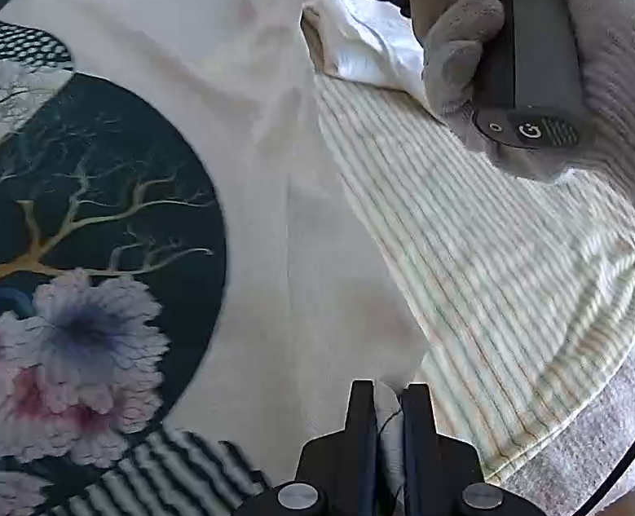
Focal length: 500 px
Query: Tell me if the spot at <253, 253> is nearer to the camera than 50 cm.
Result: Yes
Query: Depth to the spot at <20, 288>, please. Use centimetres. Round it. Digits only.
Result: 16
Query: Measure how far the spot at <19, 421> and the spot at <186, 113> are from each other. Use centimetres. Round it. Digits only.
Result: 19
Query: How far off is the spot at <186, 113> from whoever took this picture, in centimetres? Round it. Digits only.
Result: 27
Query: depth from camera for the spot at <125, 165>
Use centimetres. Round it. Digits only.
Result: 23
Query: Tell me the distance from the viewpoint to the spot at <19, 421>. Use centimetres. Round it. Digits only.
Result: 13
